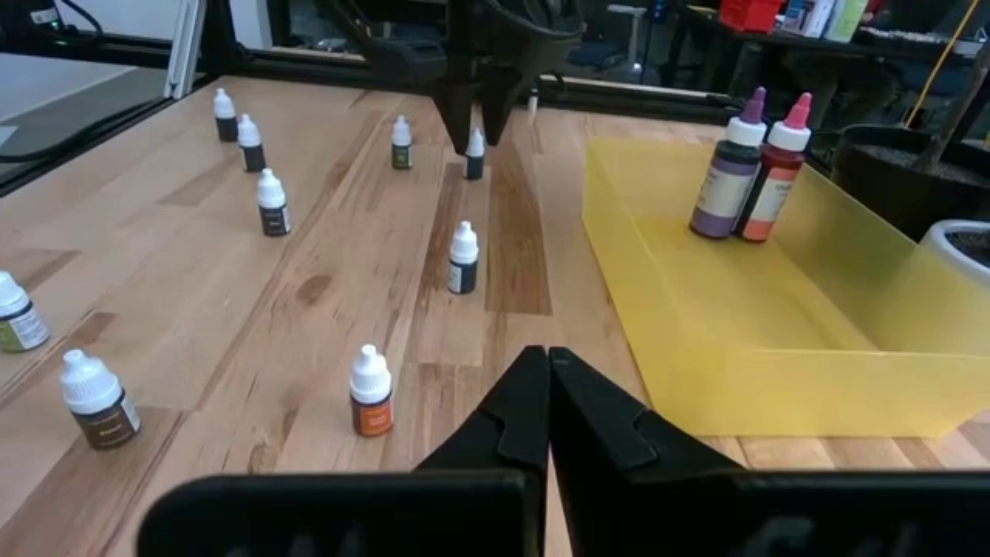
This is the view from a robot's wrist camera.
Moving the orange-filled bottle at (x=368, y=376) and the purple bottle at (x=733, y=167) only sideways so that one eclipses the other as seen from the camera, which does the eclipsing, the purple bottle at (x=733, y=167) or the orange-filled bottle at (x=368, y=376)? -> The orange-filled bottle
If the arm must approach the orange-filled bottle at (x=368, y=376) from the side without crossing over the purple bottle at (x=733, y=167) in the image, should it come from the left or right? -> Left
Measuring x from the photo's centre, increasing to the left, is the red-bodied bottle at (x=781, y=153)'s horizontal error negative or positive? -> Negative
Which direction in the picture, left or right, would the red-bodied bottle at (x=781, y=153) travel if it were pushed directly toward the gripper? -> Left
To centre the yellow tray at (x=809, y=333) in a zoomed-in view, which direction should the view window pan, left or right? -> Right
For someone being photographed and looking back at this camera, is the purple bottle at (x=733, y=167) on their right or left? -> Left
